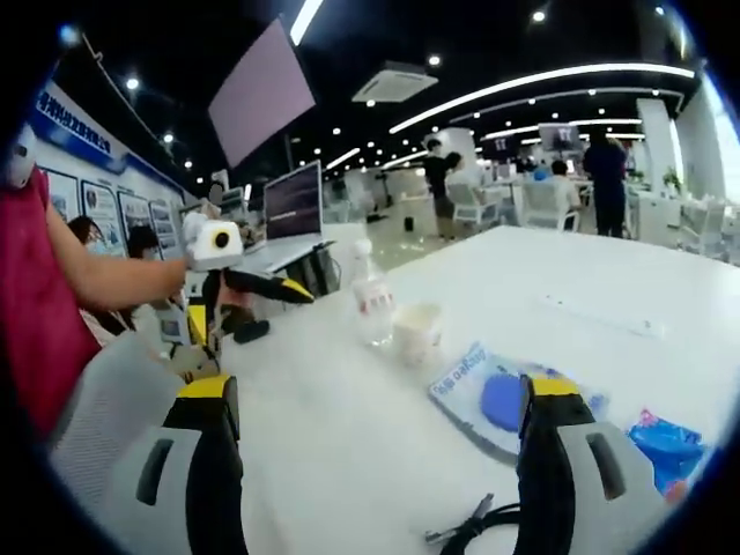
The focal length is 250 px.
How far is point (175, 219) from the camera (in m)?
3.181
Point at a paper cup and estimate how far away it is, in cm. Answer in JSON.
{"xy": [417, 323], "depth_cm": 30.9}
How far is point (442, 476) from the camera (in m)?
0.165
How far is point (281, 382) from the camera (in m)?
0.352
